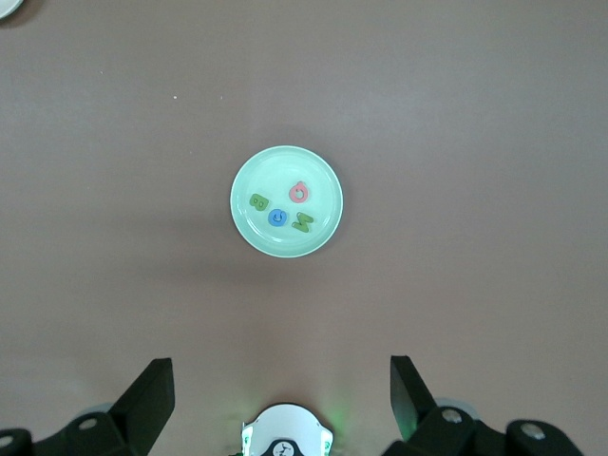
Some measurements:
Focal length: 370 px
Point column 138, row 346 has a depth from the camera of 73.6 cm.
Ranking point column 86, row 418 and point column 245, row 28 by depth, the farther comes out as point column 245, row 28.
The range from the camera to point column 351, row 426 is 75.9 cm.
